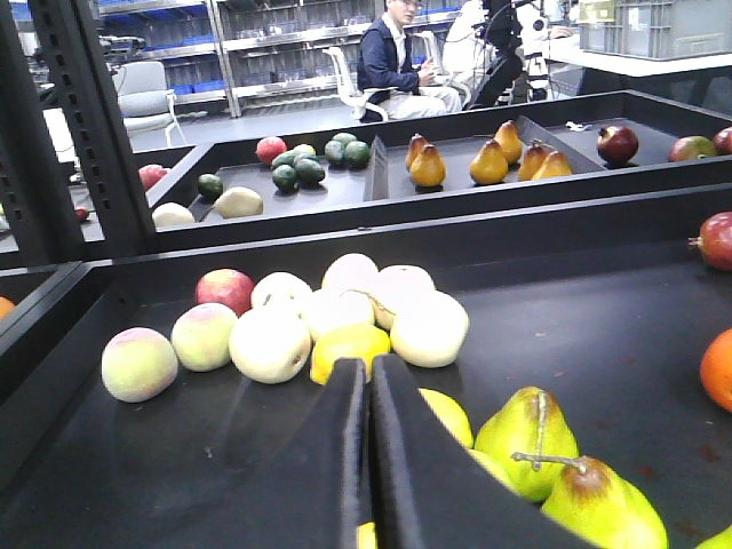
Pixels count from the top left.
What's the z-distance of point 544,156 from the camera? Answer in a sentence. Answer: I'd say 102.8 centimeters.
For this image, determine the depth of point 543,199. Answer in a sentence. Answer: It's 90.9 centimeters away.
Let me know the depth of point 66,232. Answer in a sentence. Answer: I'd estimate 87.9 centimeters.
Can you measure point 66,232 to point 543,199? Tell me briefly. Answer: Looks like 74.8 centimeters.
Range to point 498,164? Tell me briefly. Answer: Roughly 113.8 centimeters from the viewpoint.
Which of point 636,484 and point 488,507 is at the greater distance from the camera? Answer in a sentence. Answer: Point 636,484 is more distant.
